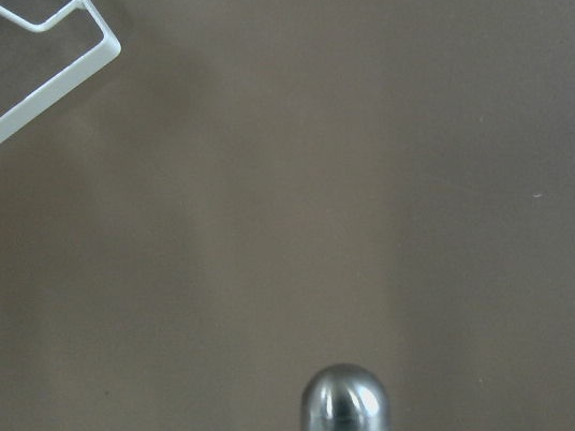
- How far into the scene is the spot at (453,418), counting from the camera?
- 21.1cm.
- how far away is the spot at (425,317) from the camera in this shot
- 21.6cm.
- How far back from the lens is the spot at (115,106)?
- 24.5cm.
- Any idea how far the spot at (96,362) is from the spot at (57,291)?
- 3.9cm.
